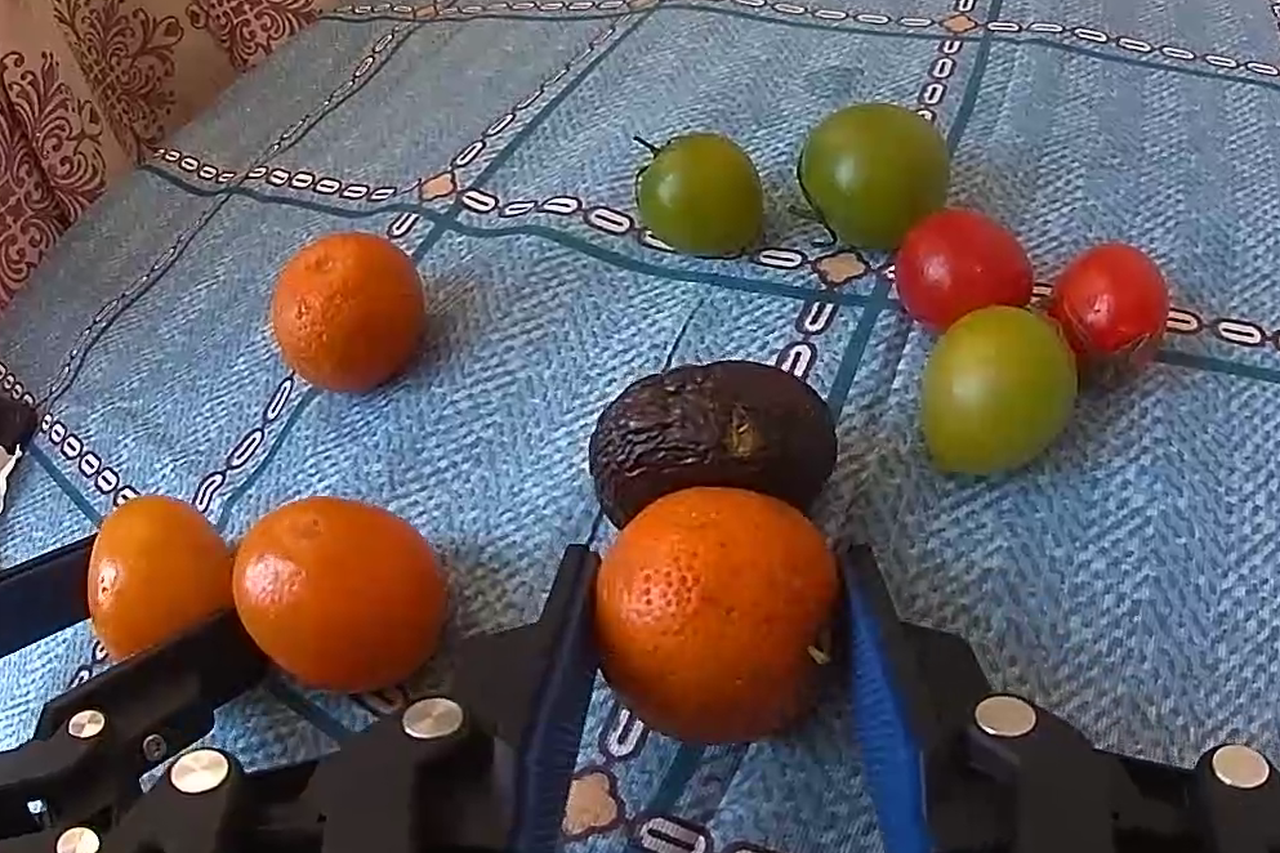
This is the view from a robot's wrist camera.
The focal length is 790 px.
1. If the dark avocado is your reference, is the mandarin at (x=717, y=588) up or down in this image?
down
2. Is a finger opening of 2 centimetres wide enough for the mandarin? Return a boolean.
false
